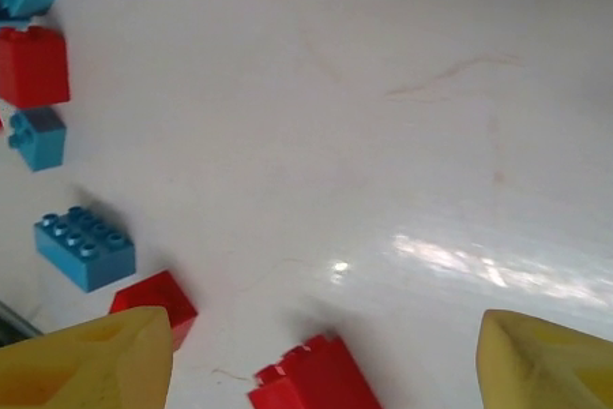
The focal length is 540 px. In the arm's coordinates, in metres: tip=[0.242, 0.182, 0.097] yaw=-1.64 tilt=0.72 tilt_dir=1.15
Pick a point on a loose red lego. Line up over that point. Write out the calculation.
Loose red lego: pixel (320, 406)
Where the gripper would land: (509, 206)
Offset right in the image ~ -0.052 m
Offset up in the image ~ -0.084 m
Image right, in the arm's axes = (cos(yaw), sin(yaw)) = (cos(-1.64), sin(-1.64)) = (-0.069, -0.998)
Image up, in the arm's axes = (-sin(yaw), cos(yaw)) = (0.998, -0.069)
Move = offset right * image right + offset up * image up = -0.052 * (-0.069, -0.998) + (-0.084) * (0.998, -0.069) = (-0.080, 0.058) m
Goal = tip + move = (0.242, 0.182) + (-0.080, 0.058) = (0.162, 0.240) m
Distance to move = sqrt((-0.080)**2 + 0.058**2) = 0.099 m
Lined up before moving (within 0.02 m)? 0.099 >= 0.02, so no
